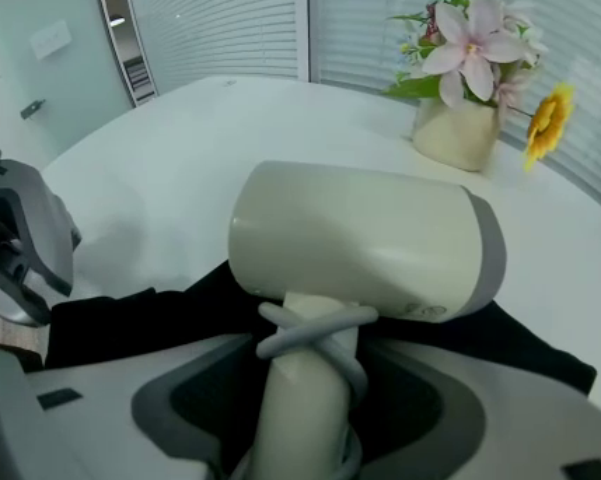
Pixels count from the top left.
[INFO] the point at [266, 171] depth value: 0.091 m.
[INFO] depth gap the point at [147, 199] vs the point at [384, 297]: 0.126 m.
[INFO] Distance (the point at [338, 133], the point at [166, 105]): 0.460 m.
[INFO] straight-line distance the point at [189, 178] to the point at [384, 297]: 0.228 m.
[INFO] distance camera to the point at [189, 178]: 0.216 m.
